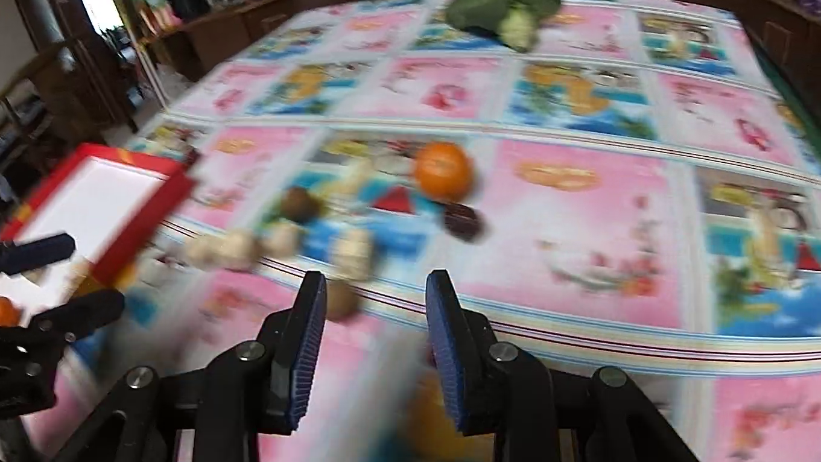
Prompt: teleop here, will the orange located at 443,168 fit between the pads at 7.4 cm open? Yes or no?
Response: Yes.

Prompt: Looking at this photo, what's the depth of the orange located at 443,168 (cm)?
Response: That's 20.6 cm.

